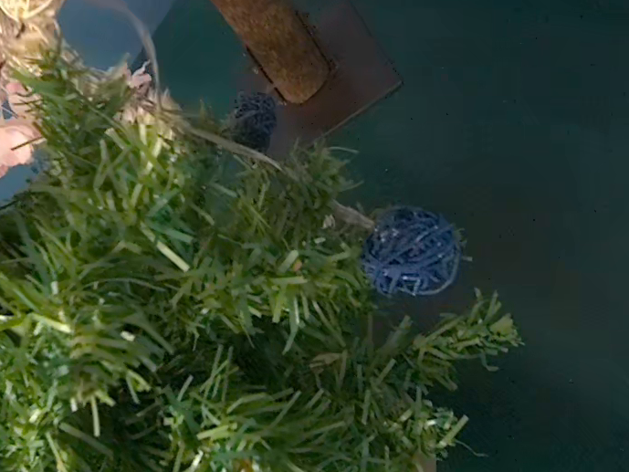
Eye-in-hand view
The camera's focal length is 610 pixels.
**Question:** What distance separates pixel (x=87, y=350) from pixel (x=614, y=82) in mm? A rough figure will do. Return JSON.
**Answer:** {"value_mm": 434}

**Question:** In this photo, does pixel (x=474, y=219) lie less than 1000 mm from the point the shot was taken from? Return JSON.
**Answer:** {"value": true}

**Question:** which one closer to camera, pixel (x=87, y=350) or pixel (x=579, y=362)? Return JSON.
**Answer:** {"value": "pixel (x=87, y=350)"}

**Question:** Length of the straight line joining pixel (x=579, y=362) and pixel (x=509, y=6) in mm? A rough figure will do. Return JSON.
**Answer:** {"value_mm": 293}

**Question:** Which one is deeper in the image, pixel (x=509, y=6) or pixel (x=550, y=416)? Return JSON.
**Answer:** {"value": "pixel (x=509, y=6)"}

